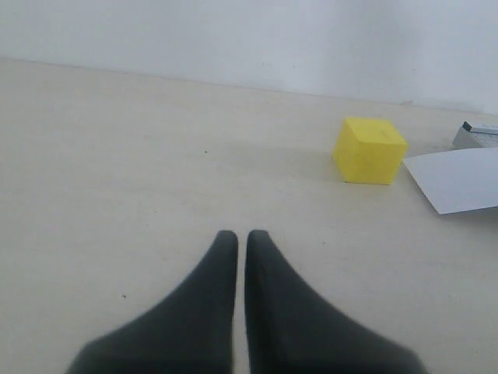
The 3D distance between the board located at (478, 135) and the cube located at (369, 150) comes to 0.221 m.
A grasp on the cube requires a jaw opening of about 0.088 m.
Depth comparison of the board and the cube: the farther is the board.
